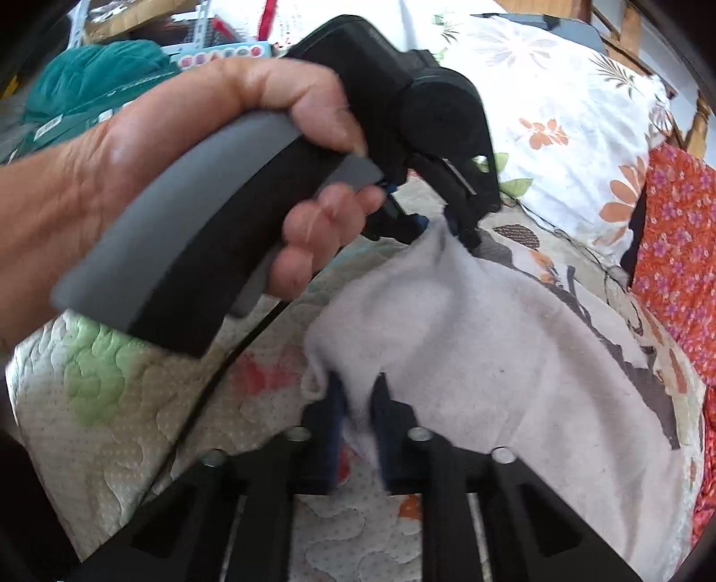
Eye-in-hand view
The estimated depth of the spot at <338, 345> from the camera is 0.13 m.
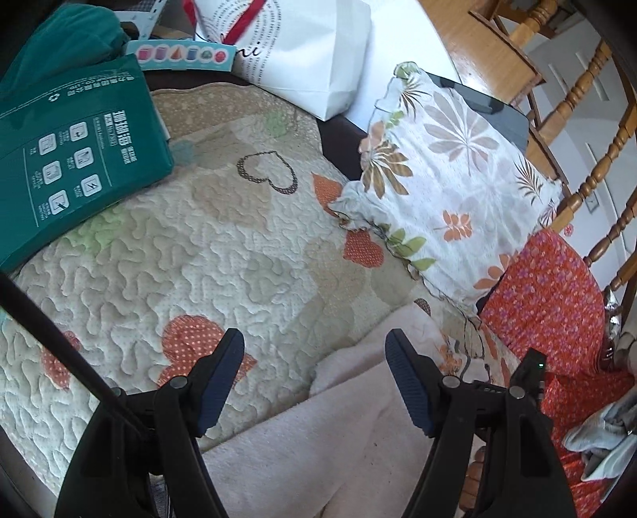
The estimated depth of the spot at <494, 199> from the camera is 0.37 m.
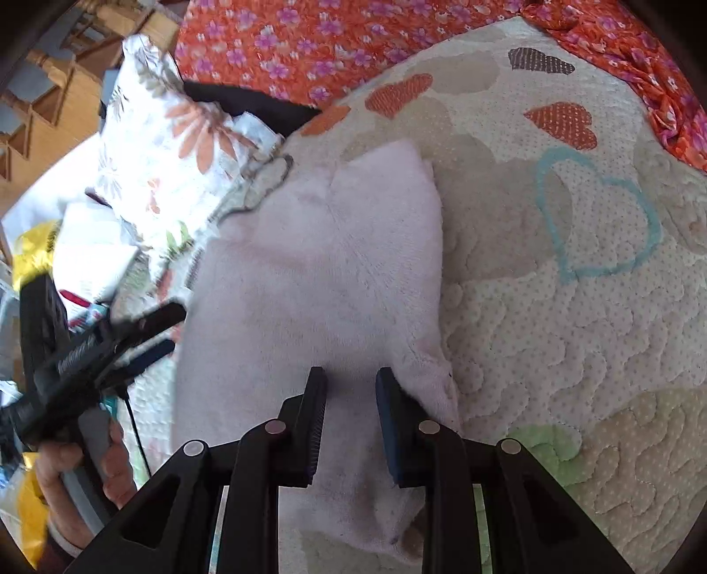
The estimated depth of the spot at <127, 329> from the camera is 0.13 m.
